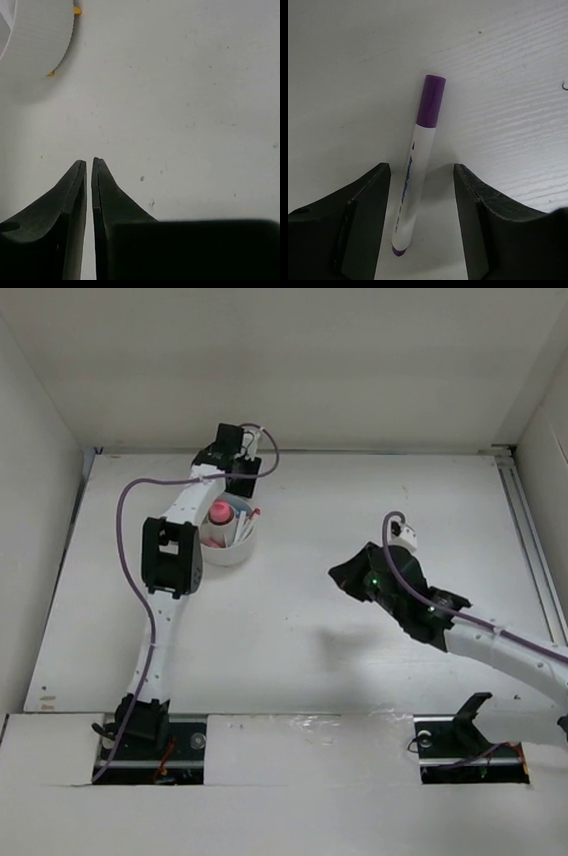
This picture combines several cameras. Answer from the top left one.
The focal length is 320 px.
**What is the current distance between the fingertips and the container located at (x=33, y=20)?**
The gap is 9.1 in.

